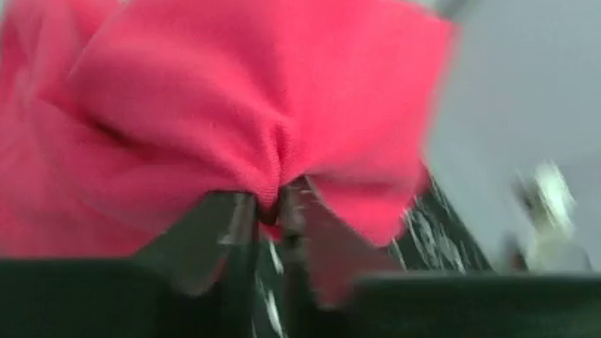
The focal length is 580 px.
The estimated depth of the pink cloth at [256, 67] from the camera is 12.5 cm.
